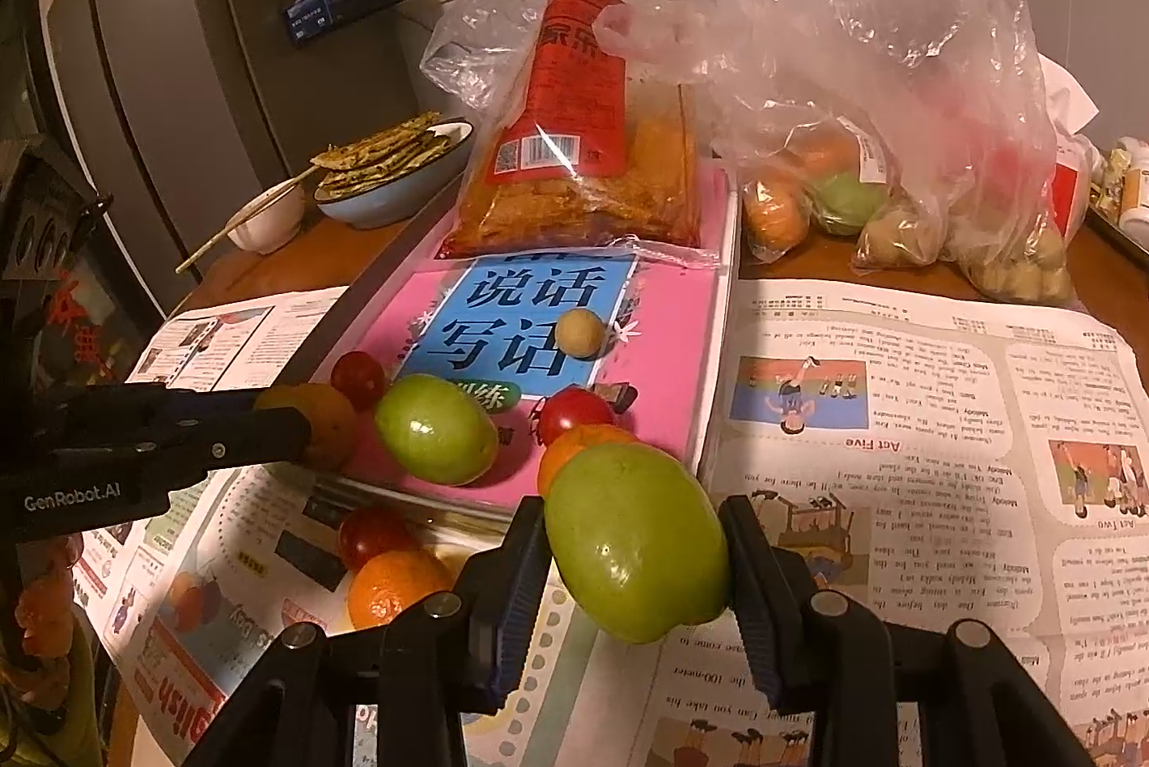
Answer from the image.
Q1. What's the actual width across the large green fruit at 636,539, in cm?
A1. That'd be about 3.5 cm.

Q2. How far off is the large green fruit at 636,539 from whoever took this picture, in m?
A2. Close to 0.092 m.

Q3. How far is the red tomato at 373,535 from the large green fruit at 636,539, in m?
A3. They're about 0.121 m apart.

